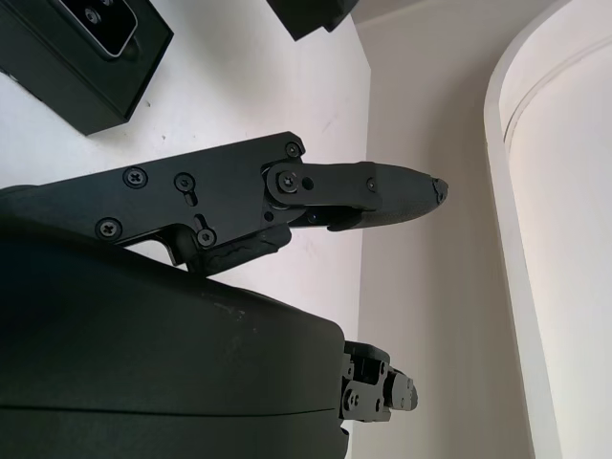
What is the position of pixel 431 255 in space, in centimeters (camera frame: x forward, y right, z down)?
(68.1, 21.3, 4.6)

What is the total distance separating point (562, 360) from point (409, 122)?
1.793ft

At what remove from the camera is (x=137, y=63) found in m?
0.22

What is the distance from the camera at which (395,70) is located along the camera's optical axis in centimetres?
92.3

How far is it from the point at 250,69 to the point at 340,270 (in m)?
0.34

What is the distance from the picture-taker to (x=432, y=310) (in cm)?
64.0

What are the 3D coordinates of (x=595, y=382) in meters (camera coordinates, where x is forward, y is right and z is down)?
(0.569, 0.430, 0.233)

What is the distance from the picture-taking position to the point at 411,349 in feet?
2.06

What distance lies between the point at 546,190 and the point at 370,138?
374mm

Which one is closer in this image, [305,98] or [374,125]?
[305,98]

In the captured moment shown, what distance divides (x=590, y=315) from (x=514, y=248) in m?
0.19

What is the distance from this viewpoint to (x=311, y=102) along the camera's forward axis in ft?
1.85

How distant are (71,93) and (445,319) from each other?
59.5 centimetres

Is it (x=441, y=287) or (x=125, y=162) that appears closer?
(x=125, y=162)

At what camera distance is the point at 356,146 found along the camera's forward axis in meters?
0.77

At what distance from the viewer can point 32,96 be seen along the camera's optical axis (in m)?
0.21

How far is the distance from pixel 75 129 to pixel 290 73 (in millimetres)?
331

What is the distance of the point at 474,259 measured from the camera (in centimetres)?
65.0

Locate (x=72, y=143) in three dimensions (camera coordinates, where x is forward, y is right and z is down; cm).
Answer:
(22.9, -14.8, -5.3)

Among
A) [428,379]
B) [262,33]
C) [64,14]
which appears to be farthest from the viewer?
[428,379]

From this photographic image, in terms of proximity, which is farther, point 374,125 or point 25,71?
point 374,125

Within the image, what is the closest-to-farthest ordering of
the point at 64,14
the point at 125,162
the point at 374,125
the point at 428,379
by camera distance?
1. the point at 64,14
2. the point at 125,162
3. the point at 428,379
4. the point at 374,125

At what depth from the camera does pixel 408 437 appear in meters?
0.58
